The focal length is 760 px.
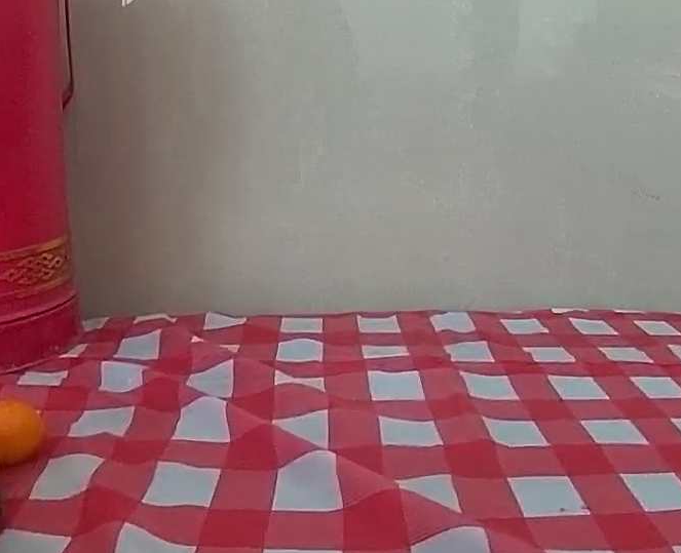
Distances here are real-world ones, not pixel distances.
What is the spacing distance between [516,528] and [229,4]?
44.3cm

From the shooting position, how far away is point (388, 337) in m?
0.531

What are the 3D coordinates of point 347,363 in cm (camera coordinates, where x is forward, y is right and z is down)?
(47.8, 0.5, 5.4)

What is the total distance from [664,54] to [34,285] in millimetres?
521

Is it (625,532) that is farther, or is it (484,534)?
(625,532)

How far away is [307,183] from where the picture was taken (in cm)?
59.7

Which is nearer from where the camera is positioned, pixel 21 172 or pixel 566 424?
pixel 566 424

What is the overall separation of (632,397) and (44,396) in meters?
0.349

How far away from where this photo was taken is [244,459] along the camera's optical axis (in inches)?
13.87

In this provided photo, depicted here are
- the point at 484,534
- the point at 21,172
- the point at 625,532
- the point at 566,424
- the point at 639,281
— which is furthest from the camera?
the point at 639,281

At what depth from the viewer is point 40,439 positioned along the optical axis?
342mm

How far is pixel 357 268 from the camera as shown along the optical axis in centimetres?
61.1

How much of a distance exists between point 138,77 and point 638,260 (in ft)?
1.422

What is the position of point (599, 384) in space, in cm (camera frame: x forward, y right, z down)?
(45.3, 16.1, 6.3)

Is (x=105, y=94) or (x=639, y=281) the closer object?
(x=105, y=94)

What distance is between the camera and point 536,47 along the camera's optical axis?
58.2 centimetres

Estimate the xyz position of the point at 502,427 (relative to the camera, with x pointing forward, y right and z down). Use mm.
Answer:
(388, 85, 77)

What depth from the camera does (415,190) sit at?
60.2 cm

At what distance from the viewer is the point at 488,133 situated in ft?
1.952

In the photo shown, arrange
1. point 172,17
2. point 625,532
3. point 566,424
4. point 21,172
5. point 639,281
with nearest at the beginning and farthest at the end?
point 625,532, point 566,424, point 21,172, point 172,17, point 639,281

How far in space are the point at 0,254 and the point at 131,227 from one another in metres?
0.151

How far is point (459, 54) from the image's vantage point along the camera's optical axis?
1.908 feet

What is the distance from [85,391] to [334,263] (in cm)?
24.5
